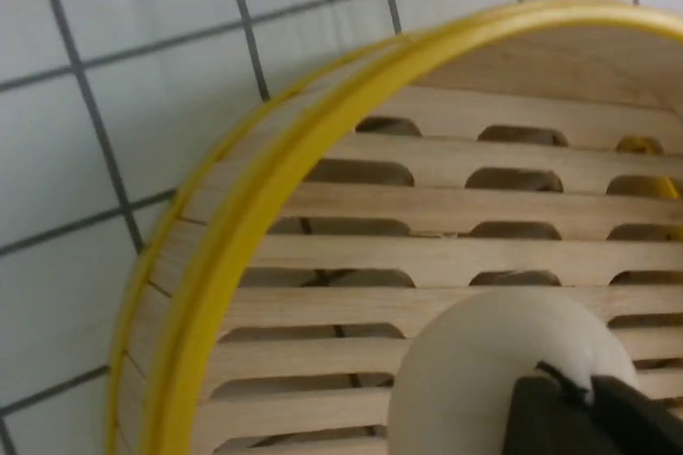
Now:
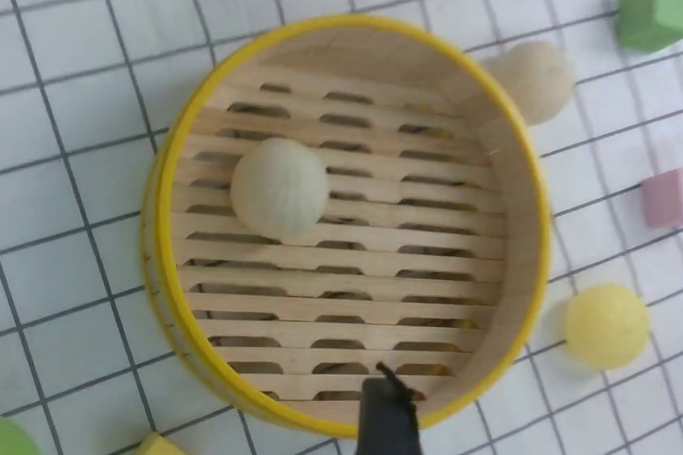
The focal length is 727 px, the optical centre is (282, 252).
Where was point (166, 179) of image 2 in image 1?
[174, 425]
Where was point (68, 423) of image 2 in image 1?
out of view
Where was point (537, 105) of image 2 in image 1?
out of view
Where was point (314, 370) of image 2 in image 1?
out of view
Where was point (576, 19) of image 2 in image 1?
out of view
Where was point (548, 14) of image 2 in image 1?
out of view
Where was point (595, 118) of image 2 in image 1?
out of view
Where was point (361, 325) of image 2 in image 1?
out of view
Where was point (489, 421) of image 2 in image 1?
out of view
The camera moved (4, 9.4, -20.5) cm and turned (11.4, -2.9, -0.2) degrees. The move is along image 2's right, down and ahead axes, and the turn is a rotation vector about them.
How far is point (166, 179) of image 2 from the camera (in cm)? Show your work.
Same point in image 1: (174, 425)
Lens distortion: small
With the camera's turn undone = (174, 425) rotated by (-11.4, 2.9, 0.2) degrees = (204, 586)
Shift in y = 586 − 179 = 407 px
Pixels from centre = 586 − 252 = 334 px
Depth = (focal length × move down − pixels from centre × move ahead) / shift = (727 × 9.4 − 334 × (-20.5)) / 407 = (6833.8 − (-6847)) / 407 = 13680.8 / 407 = 33.6 cm
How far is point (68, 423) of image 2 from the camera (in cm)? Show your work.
Same point in image 1: out of view, so can't triangulate
Depth by eye ≈ 37.6 cm
